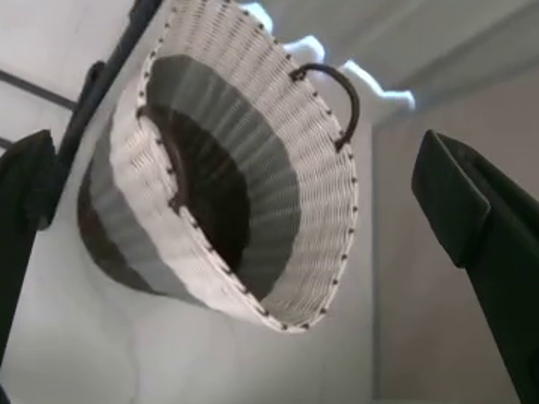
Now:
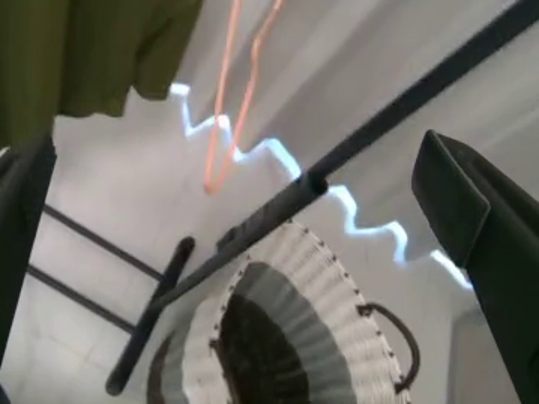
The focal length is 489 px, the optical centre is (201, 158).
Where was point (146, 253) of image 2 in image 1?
[55, 84]
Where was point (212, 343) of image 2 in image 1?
[139, 111]
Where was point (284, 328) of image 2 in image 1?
[214, 131]
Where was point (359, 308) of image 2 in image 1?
[292, 75]
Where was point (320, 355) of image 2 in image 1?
[255, 147]
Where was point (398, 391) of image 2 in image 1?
[339, 148]
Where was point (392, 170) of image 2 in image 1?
out of view
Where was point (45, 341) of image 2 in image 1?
out of view
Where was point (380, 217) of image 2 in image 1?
[298, 29]
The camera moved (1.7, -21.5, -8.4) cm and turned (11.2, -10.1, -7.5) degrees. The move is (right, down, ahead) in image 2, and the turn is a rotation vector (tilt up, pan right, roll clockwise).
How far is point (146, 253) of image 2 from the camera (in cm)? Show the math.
In image 1: (55, 84)
Lens distortion: small
Without the rotation = (55, 84) rotated by (-11.2, 10.1, 7.5) degrees = (151, 169)
Parallax in y = 169 - 253 = -84 px
Pixels from centre = 169 - 158 = 11 px
Depth = (focal length * move down - pixels from centre * move ahead) / parallax = (489 * (-21.5) - 11 * (-8.4)) / (-84) = (-10513.5 - (-92.4)) / (-84) = -10421.1 / (-84) = 124.1 cm
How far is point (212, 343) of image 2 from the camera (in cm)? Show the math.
In image 1: (139, 111)
Lens distortion: small
Without the rotation = (139, 111) rotated by (-11.2, 10.1, 7.5) degrees = (226, 205)
Parallax in y = 205 - 343 = -138 px
Pixels from centre = 205 - 158 = 47 px
Depth = (focal length * move down - pixels from centre * move ahead) / parallax = (489 * (-21.5) - 47 * (-8.4)) / (-138) = (-10513.5 - (-394.8)) / (-138) = -10118.7 / (-138) = 73.3 cm
